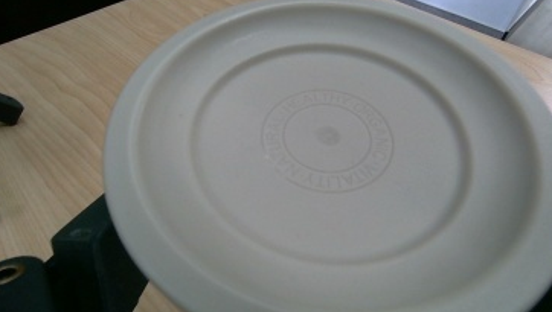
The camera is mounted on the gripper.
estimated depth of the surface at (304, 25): 3.7in
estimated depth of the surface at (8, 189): 9.6in
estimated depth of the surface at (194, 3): 16.9in
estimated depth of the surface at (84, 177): 9.8in
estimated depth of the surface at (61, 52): 14.1in
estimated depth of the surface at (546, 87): 12.4in
